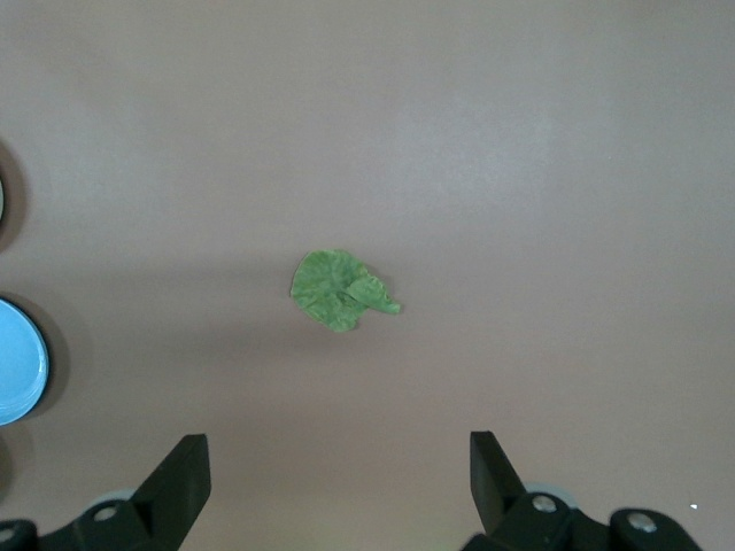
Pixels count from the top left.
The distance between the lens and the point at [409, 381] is 62.8 cm.
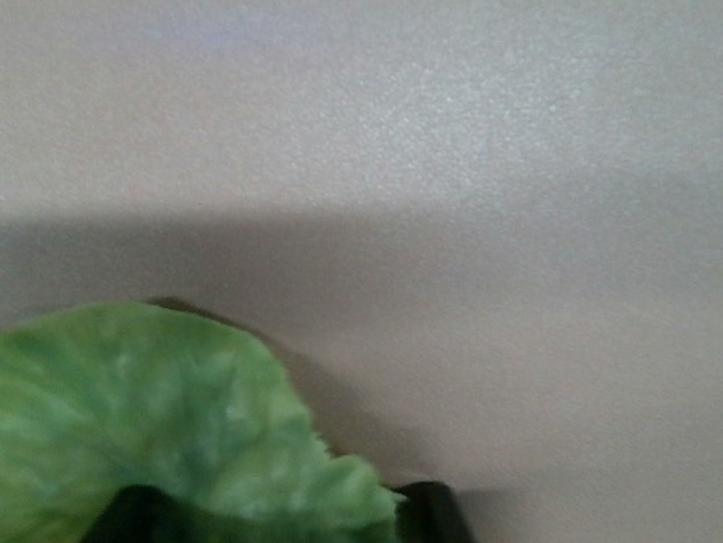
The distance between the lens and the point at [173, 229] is 13.4 cm.
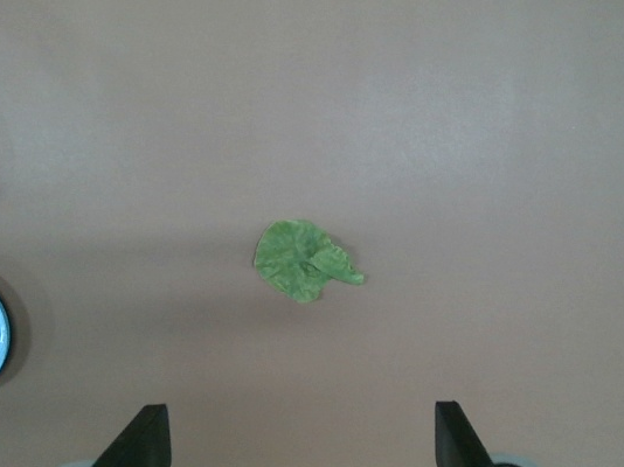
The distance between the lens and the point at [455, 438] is 12.0 cm.
